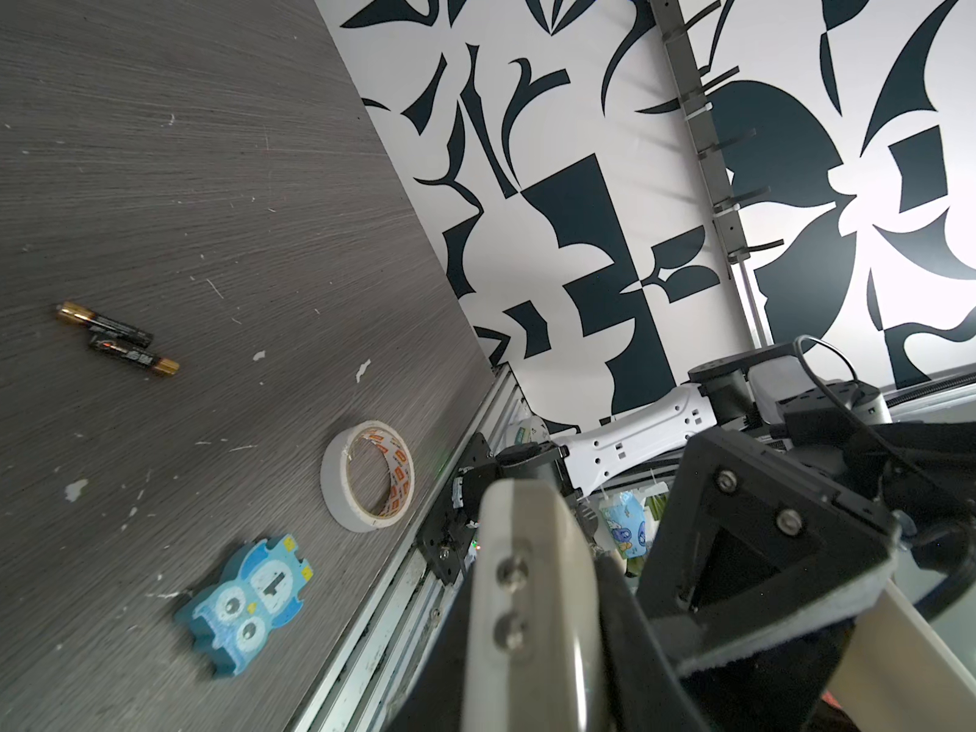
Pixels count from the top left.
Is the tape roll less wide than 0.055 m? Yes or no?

No.

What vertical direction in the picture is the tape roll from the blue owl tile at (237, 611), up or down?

Up.

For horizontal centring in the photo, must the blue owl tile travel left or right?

Right.

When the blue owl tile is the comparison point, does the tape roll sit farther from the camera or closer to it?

Farther.

